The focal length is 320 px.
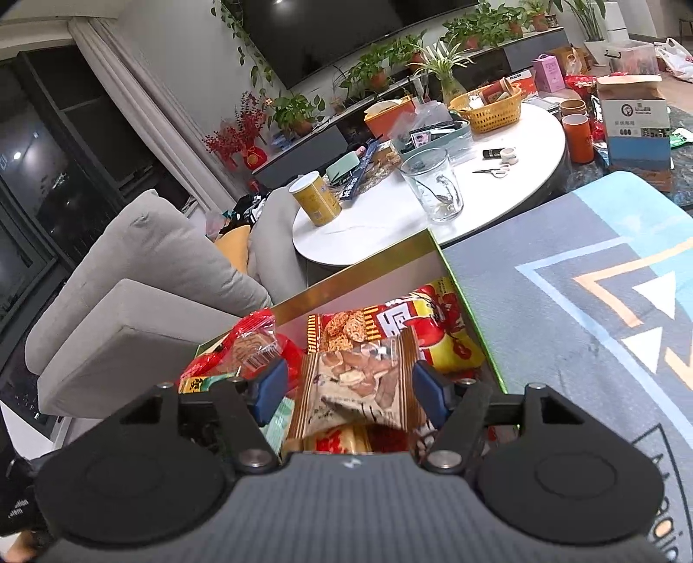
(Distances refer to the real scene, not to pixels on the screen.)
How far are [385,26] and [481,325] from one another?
227.9 cm

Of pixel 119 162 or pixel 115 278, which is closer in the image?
pixel 115 278

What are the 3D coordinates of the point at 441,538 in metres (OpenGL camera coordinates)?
(0.013, -0.037, -0.035)

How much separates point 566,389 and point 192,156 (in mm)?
2275

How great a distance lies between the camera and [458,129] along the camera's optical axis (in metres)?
0.65

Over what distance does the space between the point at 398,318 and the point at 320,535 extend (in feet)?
0.65

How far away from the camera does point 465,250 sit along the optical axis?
30.6cm

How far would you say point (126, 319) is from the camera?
1.044ft

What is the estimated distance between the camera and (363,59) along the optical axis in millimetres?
1655

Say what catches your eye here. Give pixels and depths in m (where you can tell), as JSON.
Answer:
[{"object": "patterned mat", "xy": [585, 329], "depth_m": 0.182}, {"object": "red-and-yellow bag", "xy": [438, 334], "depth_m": 0.213}, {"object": "clear-and-brown biscuit packet", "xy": [360, 386]}]

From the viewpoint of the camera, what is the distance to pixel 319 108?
1.94 meters

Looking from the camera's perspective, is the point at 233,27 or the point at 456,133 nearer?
the point at 456,133

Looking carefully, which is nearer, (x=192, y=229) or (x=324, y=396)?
(x=324, y=396)

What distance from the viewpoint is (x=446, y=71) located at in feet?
2.59

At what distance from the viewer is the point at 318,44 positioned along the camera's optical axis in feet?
5.57

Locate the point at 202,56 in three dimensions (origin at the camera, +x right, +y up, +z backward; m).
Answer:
(-1.039, 1.619, -1.641)

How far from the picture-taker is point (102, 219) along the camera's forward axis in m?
1.32

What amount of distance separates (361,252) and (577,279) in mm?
421
